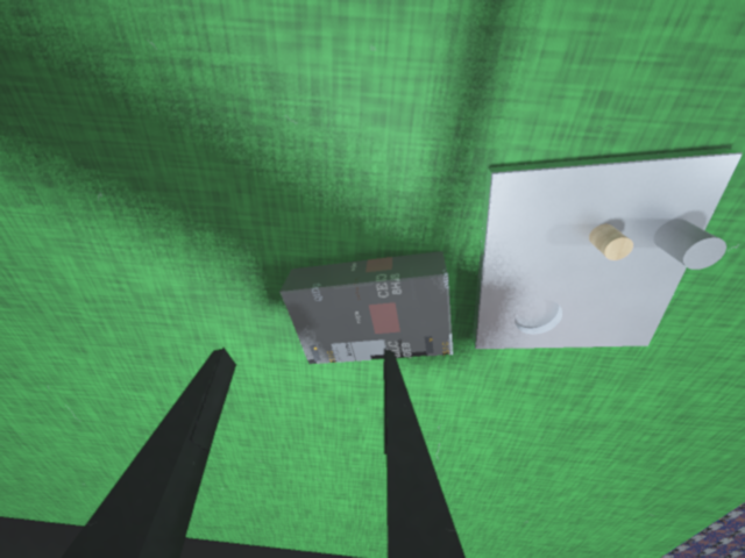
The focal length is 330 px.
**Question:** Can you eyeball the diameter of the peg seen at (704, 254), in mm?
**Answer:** 13

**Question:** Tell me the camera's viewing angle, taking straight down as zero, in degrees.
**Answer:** 34

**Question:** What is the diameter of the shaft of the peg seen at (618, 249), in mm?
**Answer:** 10

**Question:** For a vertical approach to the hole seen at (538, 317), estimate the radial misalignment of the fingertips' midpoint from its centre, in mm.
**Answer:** 108

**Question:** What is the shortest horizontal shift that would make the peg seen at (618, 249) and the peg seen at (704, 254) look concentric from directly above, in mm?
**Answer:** 28

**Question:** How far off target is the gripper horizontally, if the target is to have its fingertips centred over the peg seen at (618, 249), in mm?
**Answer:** 128

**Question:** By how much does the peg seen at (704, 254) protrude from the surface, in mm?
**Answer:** 18

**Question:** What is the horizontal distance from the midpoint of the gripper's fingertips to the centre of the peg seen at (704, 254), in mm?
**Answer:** 155

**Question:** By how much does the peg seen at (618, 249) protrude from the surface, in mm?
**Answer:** 13

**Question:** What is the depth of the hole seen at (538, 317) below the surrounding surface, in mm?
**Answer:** 5

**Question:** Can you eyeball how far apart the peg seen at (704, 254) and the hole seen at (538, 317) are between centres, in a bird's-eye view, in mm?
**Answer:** 63

